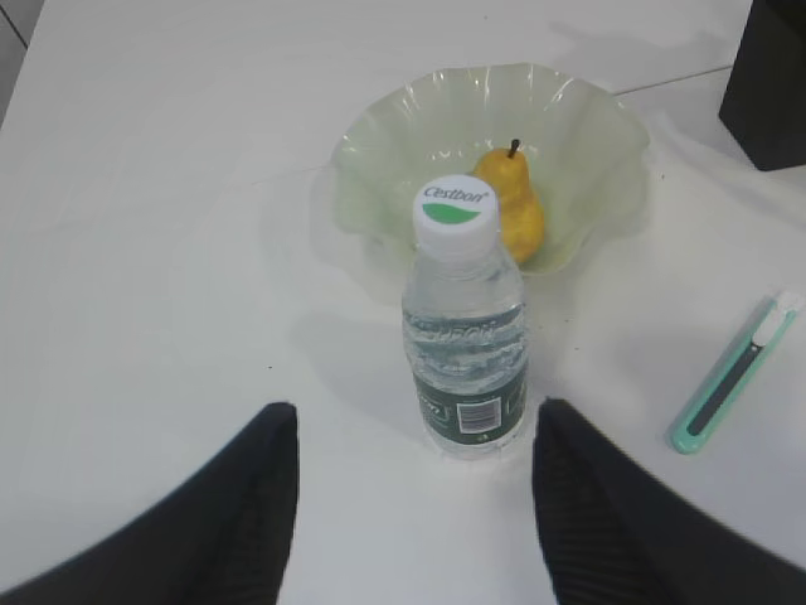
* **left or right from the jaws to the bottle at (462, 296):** right
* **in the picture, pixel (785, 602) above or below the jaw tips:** below
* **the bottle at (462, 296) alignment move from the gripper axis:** right by 0.020 meters; down by 0.021 meters
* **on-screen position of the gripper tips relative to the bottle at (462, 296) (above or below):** below
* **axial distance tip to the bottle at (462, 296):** 0.126 meters
